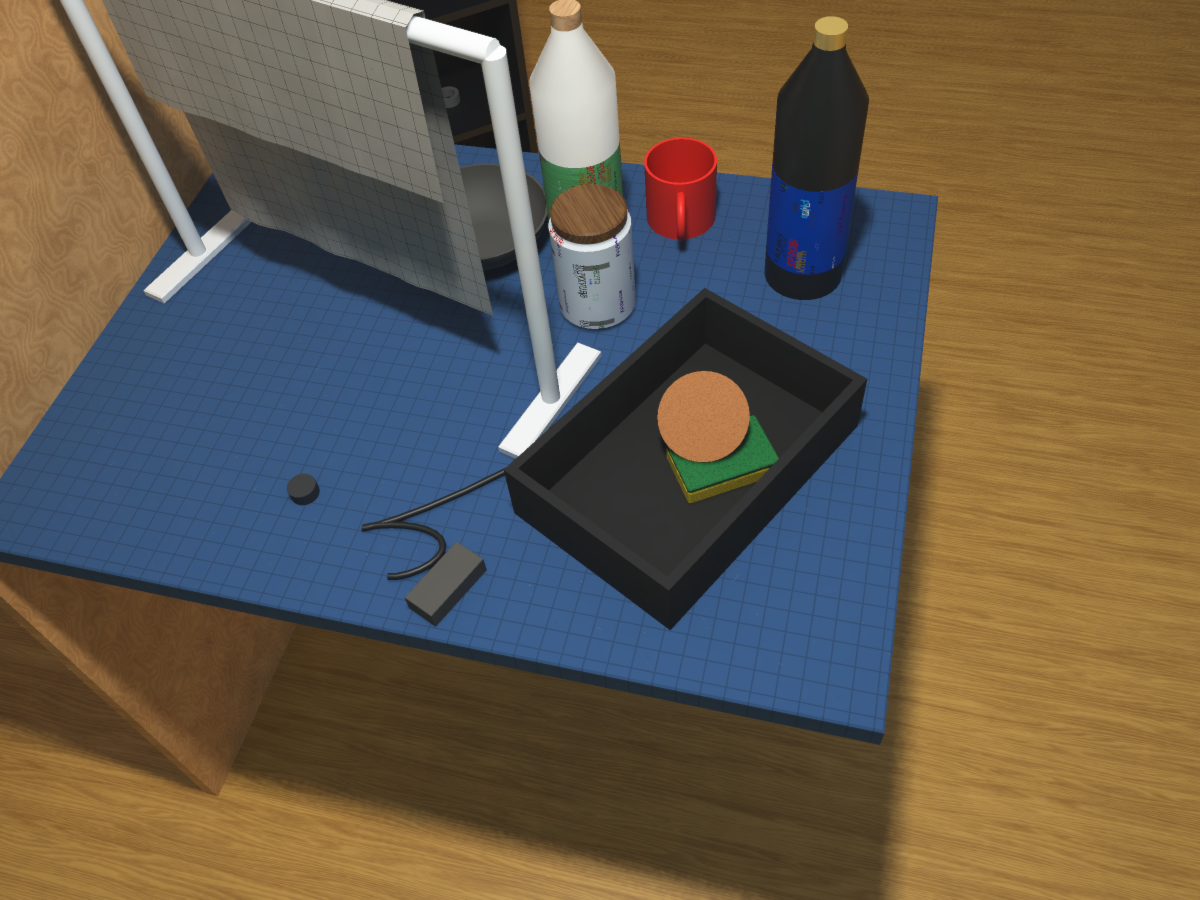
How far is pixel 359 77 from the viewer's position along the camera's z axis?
2.876 ft

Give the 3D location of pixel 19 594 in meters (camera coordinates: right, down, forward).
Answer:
(-0.644, 0.160, 1.182)

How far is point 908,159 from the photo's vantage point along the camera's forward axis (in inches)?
97.08

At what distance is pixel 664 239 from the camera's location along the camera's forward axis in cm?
127.2

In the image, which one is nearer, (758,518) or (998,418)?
(758,518)

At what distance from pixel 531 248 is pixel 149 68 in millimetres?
426

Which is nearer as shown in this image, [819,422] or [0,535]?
[819,422]

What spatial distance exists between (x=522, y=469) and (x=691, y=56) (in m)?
2.068

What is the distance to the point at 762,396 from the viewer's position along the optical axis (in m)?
1.117

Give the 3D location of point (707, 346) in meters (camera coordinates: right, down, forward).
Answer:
(0.117, -0.113, 1.163)

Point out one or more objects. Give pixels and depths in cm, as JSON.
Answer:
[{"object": "bottle", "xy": [815, 167], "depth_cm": 105.0}]

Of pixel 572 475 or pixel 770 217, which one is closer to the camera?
pixel 572 475

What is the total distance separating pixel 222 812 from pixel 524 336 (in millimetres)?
981

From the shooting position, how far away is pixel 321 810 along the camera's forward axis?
1.659 m

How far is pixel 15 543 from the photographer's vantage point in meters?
1.076

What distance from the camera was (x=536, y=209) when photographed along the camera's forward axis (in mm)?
1280

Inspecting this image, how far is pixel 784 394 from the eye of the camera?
1116 millimetres

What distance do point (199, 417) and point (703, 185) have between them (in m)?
0.616
